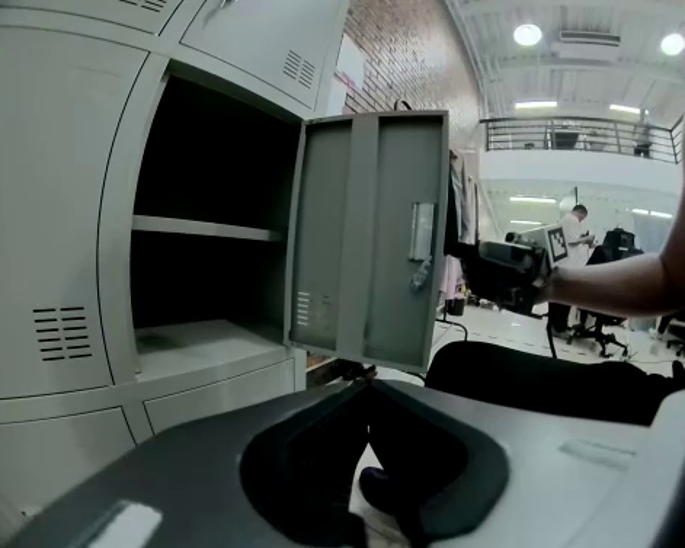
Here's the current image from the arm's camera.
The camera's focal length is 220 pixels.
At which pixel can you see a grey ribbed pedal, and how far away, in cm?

The camera can't see the grey ribbed pedal from here.

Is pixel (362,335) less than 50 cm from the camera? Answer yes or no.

Yes

